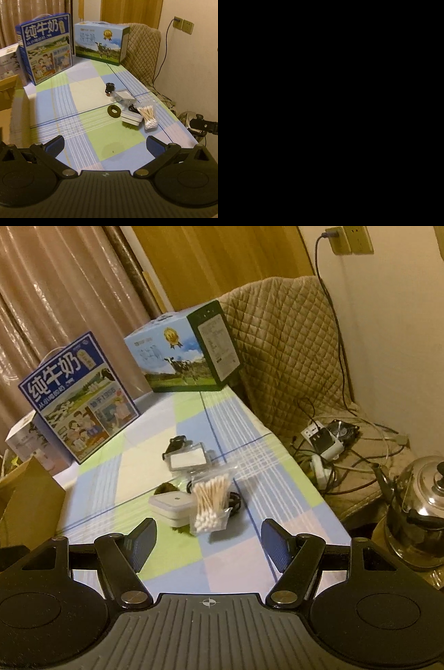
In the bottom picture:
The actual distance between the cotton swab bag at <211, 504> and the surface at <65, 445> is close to 476mm.
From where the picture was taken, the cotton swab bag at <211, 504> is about 300mm away.
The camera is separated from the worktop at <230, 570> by 268mm.
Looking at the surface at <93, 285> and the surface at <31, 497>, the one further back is the surface at <93, 285>.
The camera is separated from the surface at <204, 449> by 421mm.
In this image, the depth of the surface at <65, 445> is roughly 567mm.
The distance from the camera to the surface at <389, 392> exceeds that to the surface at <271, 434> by 243mm.
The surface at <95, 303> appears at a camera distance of 1193mm.
